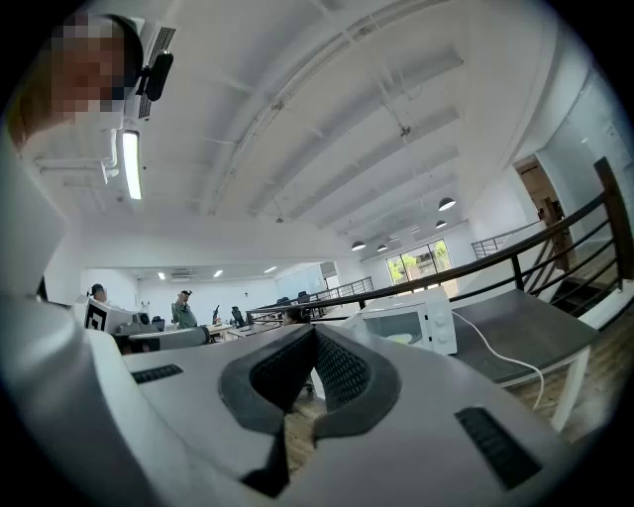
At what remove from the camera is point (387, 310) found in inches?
28.46

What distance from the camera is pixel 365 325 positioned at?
2.656 feet

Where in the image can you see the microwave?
(411, 323)

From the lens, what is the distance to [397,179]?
4547 millimetres
